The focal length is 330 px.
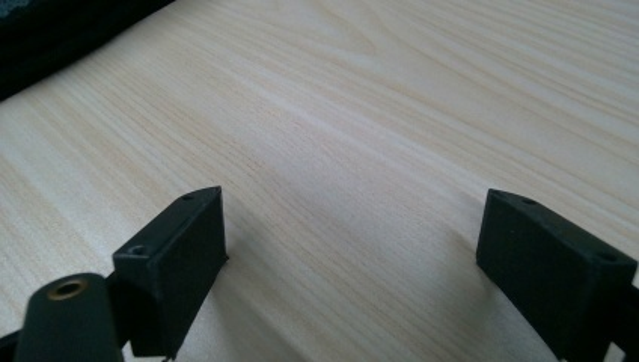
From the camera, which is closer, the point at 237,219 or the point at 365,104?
the point at 237,219

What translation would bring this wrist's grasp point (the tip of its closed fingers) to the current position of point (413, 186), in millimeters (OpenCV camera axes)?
(24, -5, 2)

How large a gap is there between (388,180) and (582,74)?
105 millimetres

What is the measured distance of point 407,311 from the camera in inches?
3.69

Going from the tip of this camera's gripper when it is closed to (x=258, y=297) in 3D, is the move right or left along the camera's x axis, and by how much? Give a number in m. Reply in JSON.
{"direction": "left", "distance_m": 0.026}

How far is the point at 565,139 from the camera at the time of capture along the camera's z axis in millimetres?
125

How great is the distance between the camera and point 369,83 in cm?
13.8

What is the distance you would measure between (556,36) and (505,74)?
0.040m

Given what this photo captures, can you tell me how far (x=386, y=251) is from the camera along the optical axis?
4.04 inches

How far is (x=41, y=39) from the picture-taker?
0.446 feet

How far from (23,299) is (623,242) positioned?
18.4 cm

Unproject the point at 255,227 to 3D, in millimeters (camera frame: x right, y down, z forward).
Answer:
(-21, 15, 106)

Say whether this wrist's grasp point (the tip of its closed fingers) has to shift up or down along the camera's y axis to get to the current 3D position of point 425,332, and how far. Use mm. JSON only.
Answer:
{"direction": "down", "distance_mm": 36}

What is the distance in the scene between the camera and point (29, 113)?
5.10 inches

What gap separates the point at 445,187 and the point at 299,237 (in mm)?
53

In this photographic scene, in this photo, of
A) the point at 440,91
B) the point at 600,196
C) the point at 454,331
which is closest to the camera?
the point at 454,331

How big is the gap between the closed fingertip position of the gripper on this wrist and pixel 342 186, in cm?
0.5

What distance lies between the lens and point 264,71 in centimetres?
14.2

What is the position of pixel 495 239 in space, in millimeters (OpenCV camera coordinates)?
(44, 15, 81)

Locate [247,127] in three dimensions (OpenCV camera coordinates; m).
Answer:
(-0.027, -0.021, 0.127)

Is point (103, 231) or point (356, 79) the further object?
point (356, 79)

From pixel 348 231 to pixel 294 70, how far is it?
0.077 metres

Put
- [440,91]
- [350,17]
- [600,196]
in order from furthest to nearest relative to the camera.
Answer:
[350,17] → [440,91] → [600,196]

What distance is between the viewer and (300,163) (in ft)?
0.389

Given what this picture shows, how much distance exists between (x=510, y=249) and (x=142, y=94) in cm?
14.1

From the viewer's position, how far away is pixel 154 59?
0.145 m
